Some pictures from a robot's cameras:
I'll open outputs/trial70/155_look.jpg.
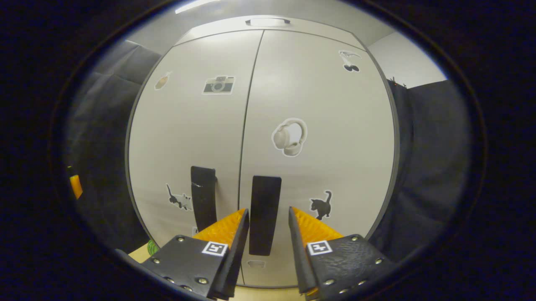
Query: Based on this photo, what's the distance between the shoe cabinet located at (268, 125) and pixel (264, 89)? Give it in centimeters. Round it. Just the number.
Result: 6
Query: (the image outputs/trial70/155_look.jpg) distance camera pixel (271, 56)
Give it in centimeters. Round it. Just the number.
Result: 17
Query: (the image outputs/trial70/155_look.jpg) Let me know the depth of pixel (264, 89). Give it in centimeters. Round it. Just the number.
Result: 16
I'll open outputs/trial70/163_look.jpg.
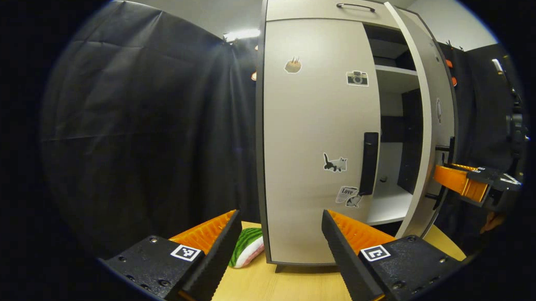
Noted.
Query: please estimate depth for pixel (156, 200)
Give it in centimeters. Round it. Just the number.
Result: 59
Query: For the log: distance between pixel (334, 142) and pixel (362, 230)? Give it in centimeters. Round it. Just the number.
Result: 25
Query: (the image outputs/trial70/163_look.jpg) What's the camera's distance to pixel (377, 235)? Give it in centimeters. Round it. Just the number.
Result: 8
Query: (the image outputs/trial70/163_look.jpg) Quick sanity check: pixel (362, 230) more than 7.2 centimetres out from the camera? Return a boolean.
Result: True
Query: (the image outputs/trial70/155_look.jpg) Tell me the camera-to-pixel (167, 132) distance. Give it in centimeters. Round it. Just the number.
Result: 16
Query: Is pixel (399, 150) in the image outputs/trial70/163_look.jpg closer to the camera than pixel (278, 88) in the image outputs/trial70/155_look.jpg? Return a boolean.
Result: False
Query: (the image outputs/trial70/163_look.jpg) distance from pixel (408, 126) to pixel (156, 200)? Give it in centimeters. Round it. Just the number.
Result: 112
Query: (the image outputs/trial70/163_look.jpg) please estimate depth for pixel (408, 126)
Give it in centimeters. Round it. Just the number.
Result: 47
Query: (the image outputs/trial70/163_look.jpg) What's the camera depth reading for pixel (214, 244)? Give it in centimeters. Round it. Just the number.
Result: 9
